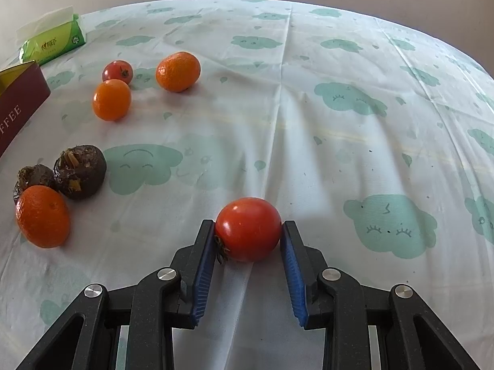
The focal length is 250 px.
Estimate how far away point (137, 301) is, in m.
0.063
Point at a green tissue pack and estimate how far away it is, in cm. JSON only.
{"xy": [64, 37], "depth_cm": 30.4}
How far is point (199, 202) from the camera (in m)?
0.141
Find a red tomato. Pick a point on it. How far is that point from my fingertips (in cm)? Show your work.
Where the fingertips would meet: at (248, 231), depth ≈ 12.9 cm
Red tomato: at (249, 224), depth ≈ 10.6 cm
Ahead = object depth - fingertip depth = 10.6 - 12.9 = -2.3 cm
Right of the fingertips ≈ 0.0 cm
Down from the fingertips ≈ -1.0 cm
Total distance = √(ahead² + right² + down²) = √((-2.3)² + 0.0² + (-1.0)²) = 2.5 cm
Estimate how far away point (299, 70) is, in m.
0.239
